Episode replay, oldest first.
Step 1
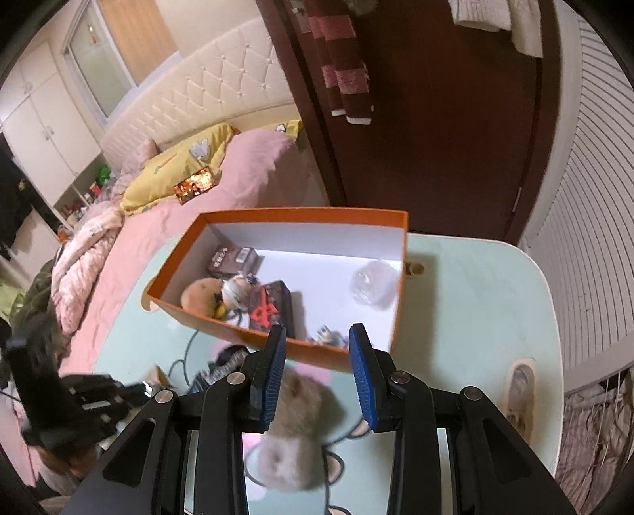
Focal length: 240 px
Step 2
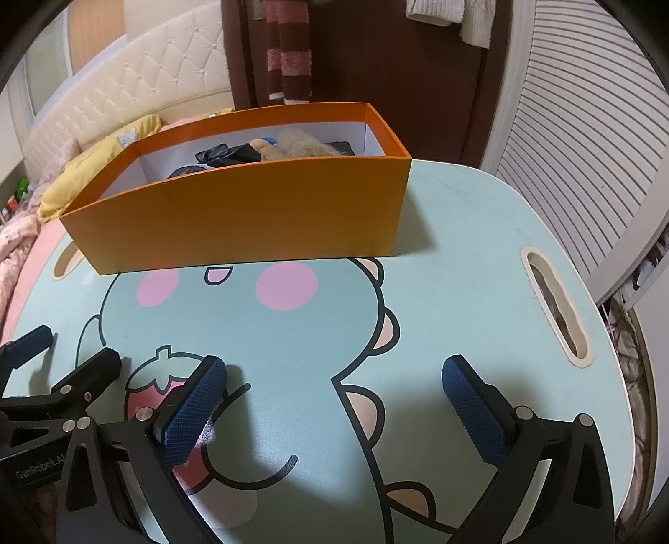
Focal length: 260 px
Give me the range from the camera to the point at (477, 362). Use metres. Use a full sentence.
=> From where the picture was taken, the point at (477, 362) is about 0.116 m away.
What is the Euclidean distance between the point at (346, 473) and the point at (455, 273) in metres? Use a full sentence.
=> The Euclidean distance from the point at (346, 473) to the point at (455, 273) measures 0.133 m.
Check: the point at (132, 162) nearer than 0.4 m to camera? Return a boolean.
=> True
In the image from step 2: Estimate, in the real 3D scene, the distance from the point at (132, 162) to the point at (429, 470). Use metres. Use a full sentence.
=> The point at (132, 162) and the point at (429, 470) are 0.336 m apart.
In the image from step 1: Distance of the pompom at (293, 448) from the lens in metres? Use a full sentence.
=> The camera depth at the pompom at (293, 448) is 0.134 m.
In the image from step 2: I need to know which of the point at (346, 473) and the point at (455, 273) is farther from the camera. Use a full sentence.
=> Depth comparison of the point at (346, 473) and the point at (455, 273): the farther is the point at (455, 273).
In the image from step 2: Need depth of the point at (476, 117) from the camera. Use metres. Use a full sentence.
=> The z-distance from the camera to the point at (476, 117) is 0.573 m.
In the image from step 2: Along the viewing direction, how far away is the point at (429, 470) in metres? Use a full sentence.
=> Seen from the camera, the point at (429, 470) lies at a depth of 0.082 m.
